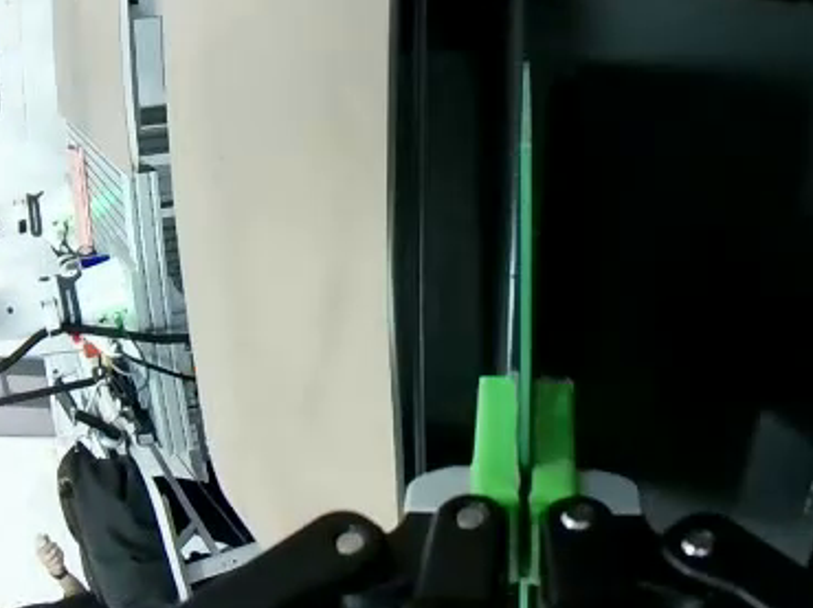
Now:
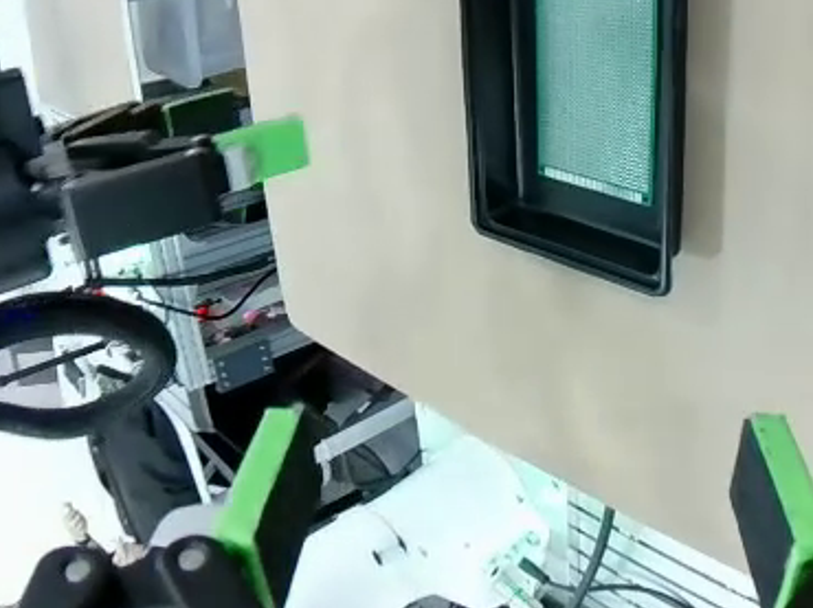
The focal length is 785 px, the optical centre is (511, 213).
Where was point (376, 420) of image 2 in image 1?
hidden
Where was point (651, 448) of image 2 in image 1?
out of view
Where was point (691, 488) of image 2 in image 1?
out of view
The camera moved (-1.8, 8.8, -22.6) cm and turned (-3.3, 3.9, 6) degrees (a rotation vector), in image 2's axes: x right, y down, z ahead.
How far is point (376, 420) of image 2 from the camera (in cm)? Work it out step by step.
Same point in image 1: hidden, so can't triangulate
Depth by eye ≈ 219.9 cm
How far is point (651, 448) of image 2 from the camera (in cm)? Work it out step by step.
Same point in image 1: out of view, so can't triangulate
Depth by eye ≈ 44.7 cm
